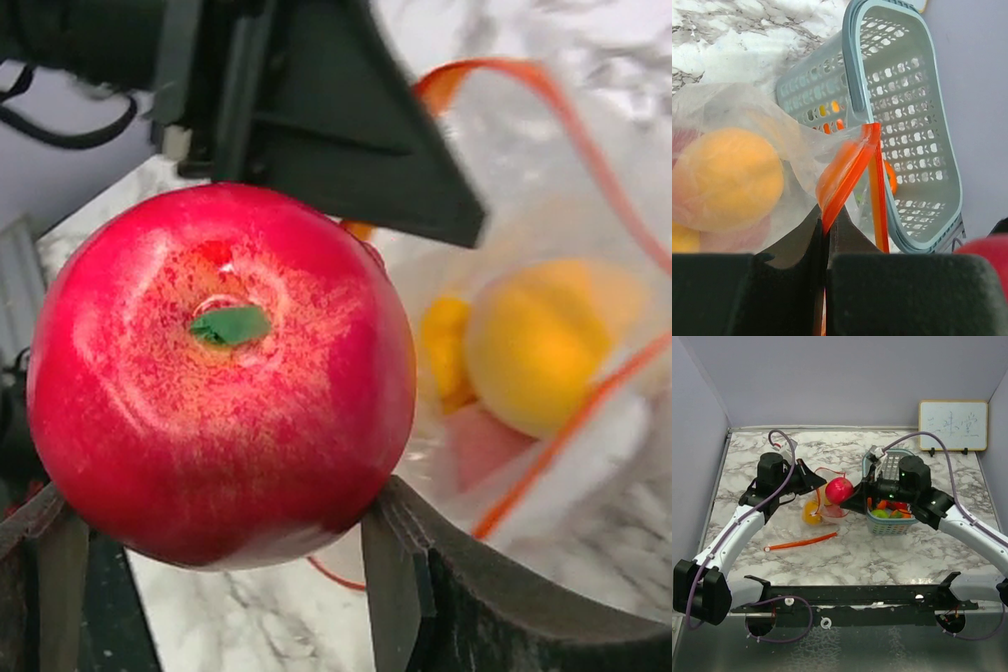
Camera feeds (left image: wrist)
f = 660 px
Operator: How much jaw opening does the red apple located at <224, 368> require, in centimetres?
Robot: 6.8 centimetres.
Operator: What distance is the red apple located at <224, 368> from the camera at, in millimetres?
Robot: 104 millimetres.
